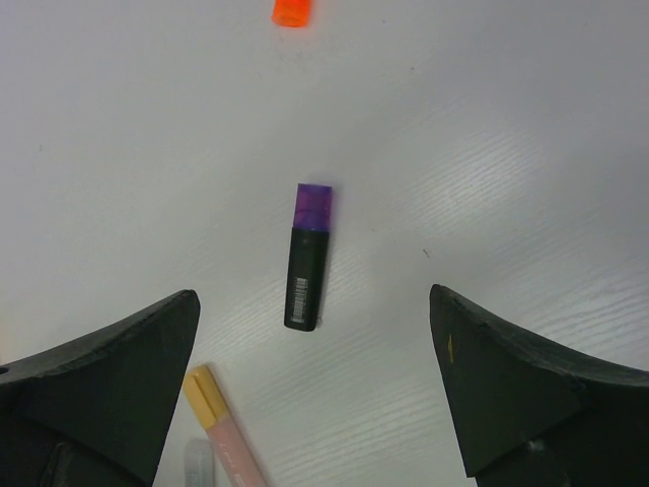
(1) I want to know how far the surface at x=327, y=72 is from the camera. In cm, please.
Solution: About 29.3 cm from the camera.
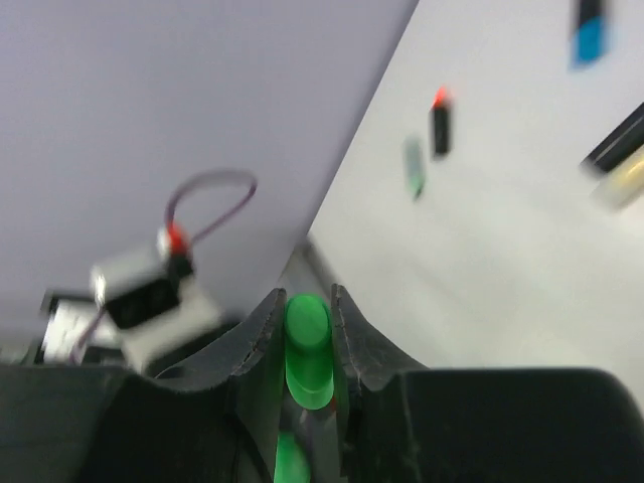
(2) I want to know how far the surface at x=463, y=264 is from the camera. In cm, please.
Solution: About 44.7 cm from the camera.
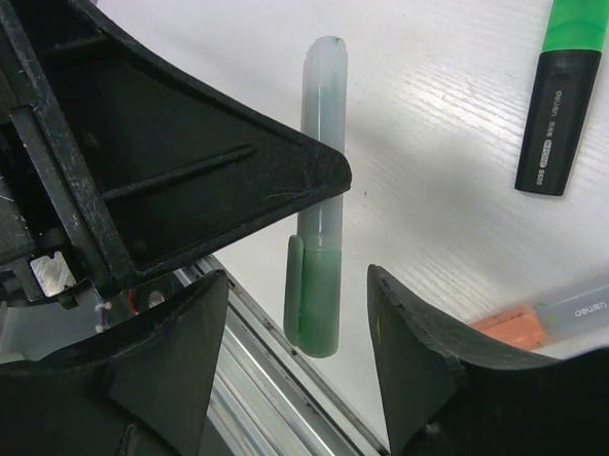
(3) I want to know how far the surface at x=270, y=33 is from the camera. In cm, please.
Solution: About 34.0 cm from the camera.
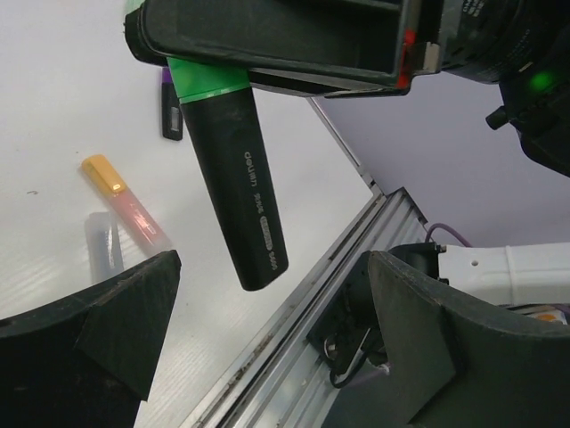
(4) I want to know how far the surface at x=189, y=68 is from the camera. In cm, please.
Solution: About 10.5 cm from the camera.
